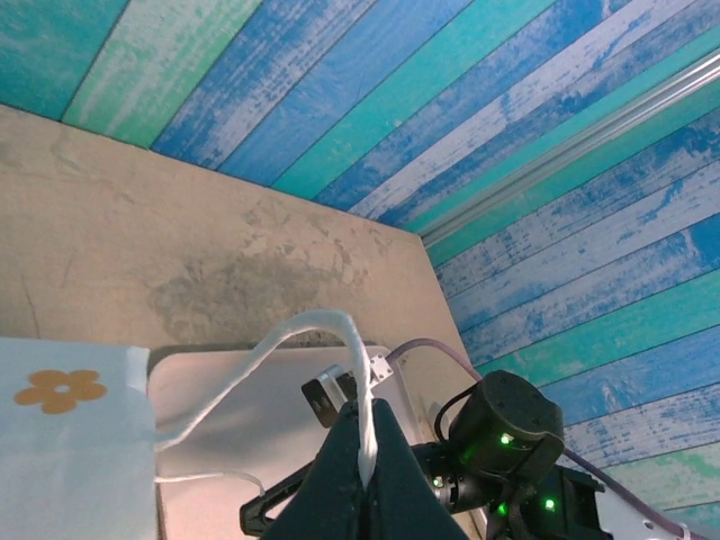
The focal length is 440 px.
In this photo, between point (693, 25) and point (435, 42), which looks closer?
point (435, 42)

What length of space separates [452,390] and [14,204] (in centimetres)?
66.7

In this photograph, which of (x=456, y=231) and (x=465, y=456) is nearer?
(x=465, y=456)

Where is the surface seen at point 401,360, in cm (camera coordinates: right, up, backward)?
(6.1, -14.2, -69.3)

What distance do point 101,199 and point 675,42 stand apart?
0.84 meters

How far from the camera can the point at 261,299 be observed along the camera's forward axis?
1.727ft

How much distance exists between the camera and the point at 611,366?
0.78 m

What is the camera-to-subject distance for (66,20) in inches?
14.61

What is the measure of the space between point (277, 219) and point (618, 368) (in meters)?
0.65

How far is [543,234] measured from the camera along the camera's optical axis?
0.89m

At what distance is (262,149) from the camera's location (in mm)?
596

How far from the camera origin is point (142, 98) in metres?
0.46

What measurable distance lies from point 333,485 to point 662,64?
0.91 meters

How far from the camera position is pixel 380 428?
3.05 inches

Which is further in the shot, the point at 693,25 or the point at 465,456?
the point at 693,25

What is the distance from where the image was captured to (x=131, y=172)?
1.525ft

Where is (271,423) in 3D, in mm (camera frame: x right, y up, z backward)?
(-94, -158, -454)
